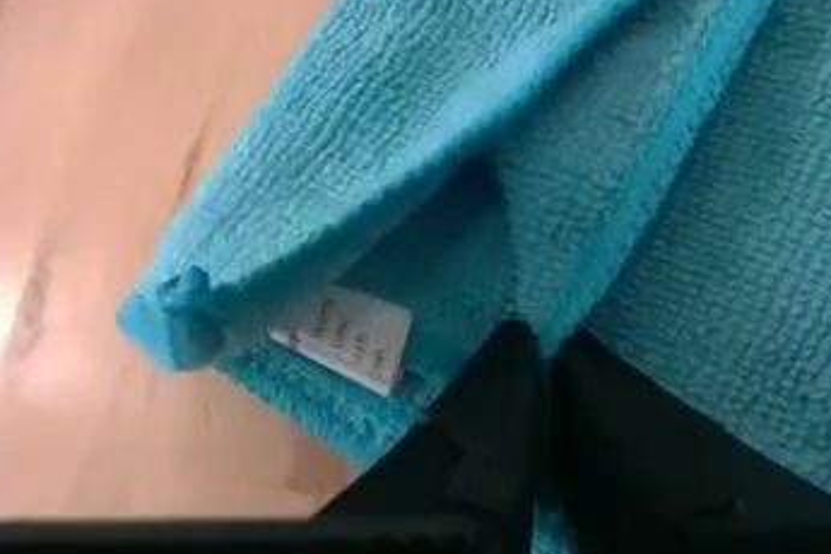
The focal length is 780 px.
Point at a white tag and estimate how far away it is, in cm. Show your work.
Location: (348, 331)
Edges: (328, 368), (363, 294)
Size in pixels = √((363 − 328)² + (368 − 294)²) = 82 px
Real size ≈ 1.2 cm
Depth = focal length × real size / size in pixels = 780 × 1.2 / 82 = 11.4 cm
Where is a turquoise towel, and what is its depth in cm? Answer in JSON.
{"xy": [755, 95], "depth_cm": 10.5}
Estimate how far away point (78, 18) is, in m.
0.159
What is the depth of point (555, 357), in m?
0.095
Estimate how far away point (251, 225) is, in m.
0.111
